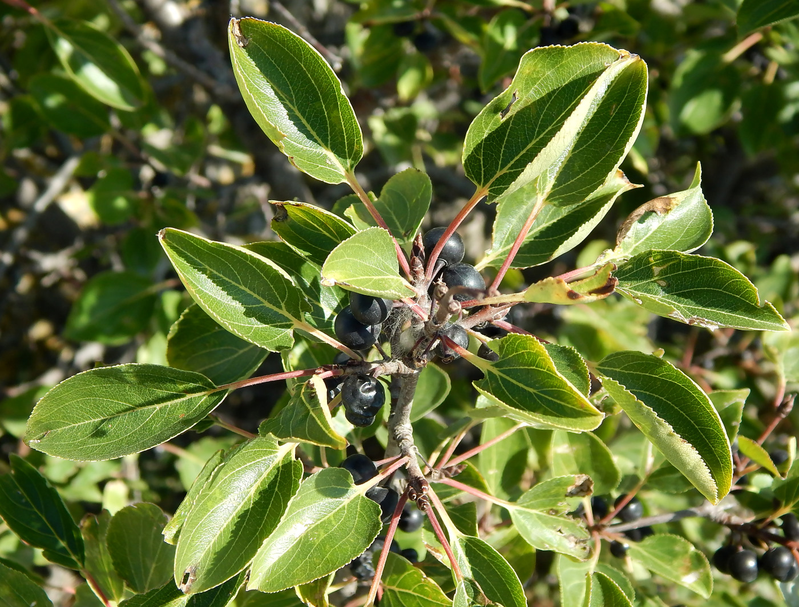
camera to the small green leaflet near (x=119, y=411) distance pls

Around 18.2 cm

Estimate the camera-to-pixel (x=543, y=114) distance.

Around 17.3 cm

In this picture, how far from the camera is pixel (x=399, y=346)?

Around 19.0 cm

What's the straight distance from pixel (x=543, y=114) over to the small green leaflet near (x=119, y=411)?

Around 10.8 cm

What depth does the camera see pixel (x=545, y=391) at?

Around 16.2 cm

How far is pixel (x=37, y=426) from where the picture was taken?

Around 18.0 cm

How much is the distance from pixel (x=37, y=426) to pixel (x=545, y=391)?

Around 10.5 cm

